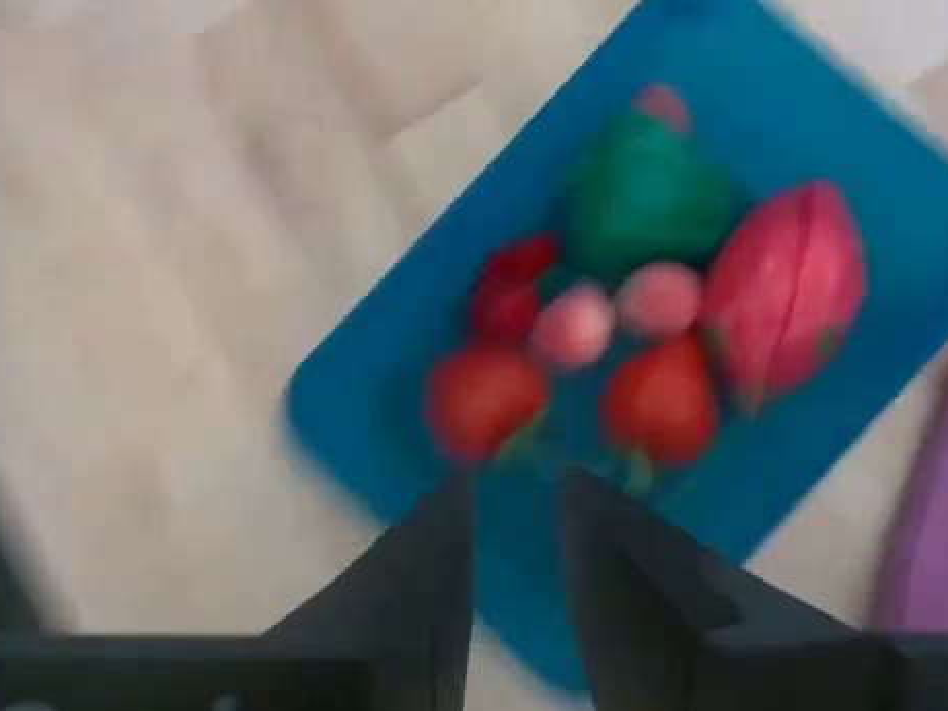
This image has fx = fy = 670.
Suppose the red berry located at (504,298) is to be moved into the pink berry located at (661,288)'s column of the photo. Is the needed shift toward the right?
yes
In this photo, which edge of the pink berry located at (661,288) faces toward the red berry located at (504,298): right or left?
left
